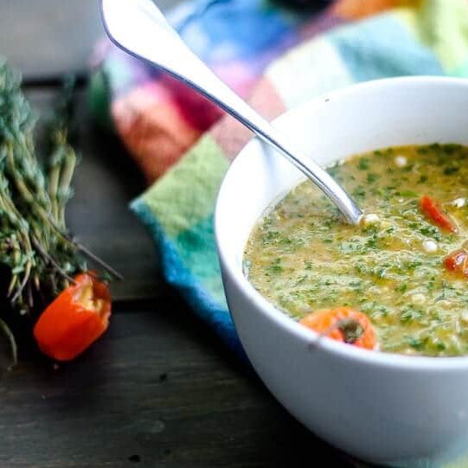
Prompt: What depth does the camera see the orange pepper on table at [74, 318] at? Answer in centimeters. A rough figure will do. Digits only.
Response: 60

